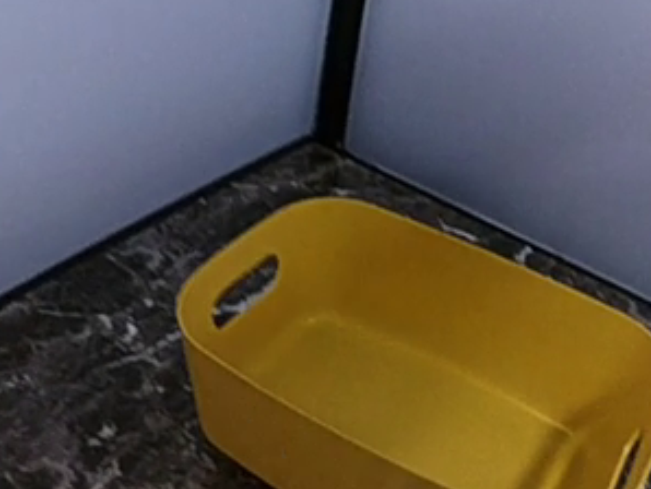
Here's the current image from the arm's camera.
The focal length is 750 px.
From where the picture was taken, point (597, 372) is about 526 millimetres away.
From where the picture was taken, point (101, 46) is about 629 millimetres away.
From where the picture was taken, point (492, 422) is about 562 millimetres away.
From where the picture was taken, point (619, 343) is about 506 millimetres away.
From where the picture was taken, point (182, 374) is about 583 millimetres away.
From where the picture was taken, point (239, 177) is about 822 millimetres away.
